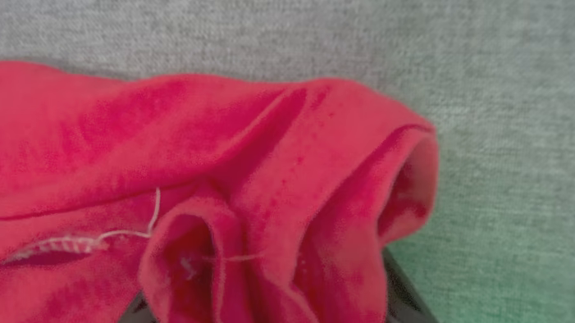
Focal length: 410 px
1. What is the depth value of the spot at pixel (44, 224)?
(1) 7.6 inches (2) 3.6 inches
(2)
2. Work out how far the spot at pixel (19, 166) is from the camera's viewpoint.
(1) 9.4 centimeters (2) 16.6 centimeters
(1)
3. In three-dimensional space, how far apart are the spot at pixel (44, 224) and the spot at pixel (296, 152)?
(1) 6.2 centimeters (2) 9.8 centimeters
(1)
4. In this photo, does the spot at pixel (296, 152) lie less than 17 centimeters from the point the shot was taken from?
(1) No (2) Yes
(2)
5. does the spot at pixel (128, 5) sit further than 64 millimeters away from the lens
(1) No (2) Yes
(2)
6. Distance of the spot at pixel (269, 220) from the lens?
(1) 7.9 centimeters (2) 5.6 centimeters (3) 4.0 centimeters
(1)
